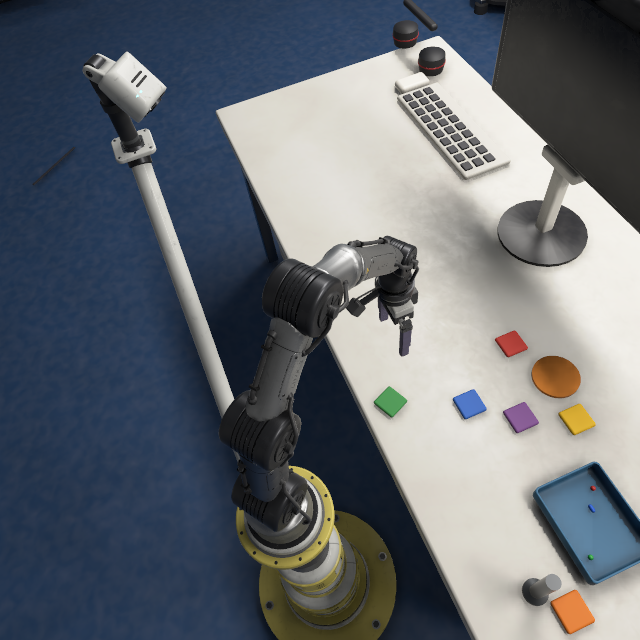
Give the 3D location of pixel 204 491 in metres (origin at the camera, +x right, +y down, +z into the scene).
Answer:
(-0.402, 0.597, 1.888)

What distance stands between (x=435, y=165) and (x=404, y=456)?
87.8cm

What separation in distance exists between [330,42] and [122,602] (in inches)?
123.15

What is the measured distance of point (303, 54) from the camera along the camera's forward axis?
3.284 meters

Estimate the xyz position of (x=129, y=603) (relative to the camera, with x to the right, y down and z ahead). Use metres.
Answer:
(-0.603, 0.897, 1.718)

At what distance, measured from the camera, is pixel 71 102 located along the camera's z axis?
3256 mm

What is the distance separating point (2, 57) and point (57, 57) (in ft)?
1.342

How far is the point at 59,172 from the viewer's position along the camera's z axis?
291.1 centimetres

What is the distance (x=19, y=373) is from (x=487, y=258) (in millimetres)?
1907

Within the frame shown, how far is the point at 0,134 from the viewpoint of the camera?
3.153m

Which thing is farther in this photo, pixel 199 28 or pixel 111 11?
pixel 111 11

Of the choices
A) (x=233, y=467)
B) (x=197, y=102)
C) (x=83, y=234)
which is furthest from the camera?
(x=197, y=102)

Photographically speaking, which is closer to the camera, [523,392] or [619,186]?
[619,186]

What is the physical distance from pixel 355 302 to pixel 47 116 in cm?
305.1

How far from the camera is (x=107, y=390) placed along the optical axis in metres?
2.148

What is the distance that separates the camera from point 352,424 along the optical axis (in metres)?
1.967

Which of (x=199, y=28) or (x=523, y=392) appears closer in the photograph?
(x=523, y=392)

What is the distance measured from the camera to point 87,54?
3.535 meters

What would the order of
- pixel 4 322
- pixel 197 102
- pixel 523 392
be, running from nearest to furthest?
pixel 523 392 < pixel 4 322 < pixel 197 102

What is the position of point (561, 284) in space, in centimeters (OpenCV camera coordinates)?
(58.4, -8.6, 131.4)

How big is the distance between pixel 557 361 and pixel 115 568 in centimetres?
151.3

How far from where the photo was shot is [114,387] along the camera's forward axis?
215.2 centimetres

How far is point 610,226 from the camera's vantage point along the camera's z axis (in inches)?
54.89
